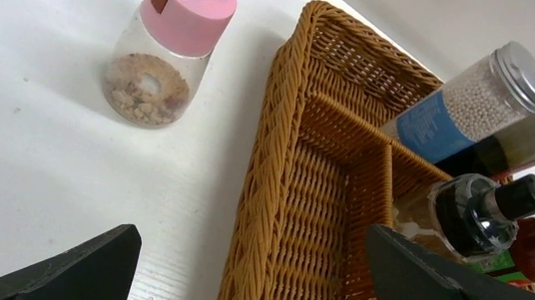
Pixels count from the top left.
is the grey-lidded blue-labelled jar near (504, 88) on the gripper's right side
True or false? True
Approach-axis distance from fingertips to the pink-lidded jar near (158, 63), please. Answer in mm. 127 mm
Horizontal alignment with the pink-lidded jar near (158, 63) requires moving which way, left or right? Left
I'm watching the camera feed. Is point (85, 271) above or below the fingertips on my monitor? Below
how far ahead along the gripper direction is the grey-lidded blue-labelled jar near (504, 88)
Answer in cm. 16.1 cm
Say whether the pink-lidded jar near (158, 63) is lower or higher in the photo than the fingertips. Higher
